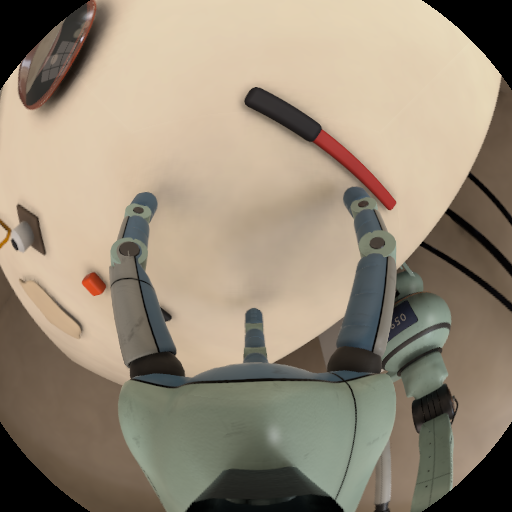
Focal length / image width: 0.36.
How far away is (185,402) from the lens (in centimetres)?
2.3

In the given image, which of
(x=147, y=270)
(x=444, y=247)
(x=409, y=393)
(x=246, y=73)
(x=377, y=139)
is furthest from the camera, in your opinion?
(x=444, y=247)

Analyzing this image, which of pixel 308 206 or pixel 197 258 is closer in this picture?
pixel 308 206

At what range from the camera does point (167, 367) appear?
4.3 cm

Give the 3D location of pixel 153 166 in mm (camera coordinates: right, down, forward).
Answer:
(-78, -68, 113)

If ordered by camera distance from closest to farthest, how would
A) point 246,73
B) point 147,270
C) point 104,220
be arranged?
point 246,73, point 104,220, point 147,270

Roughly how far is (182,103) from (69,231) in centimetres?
19.4

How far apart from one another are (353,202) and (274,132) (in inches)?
2.75

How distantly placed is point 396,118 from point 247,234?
168 mm

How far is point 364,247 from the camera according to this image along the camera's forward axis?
2.74 inches

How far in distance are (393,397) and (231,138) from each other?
15.3cm

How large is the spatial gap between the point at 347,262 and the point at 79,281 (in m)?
0.369

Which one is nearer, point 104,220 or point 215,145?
point 215,145

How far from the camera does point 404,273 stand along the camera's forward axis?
54.0 centimetres

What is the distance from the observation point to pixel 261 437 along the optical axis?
17 millimetres

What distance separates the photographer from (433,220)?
0.484ft

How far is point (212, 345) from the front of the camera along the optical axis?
284mm

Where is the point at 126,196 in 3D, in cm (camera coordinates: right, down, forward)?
(-11.1, -5.1, 12.5)

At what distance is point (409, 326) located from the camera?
0.359 m

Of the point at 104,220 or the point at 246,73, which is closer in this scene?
the point at 246,73

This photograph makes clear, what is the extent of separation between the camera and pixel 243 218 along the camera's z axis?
0.478 ft

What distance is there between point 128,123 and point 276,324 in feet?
0.915

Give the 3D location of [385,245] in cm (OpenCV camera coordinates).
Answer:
(5.4, -0.4, 6.3)
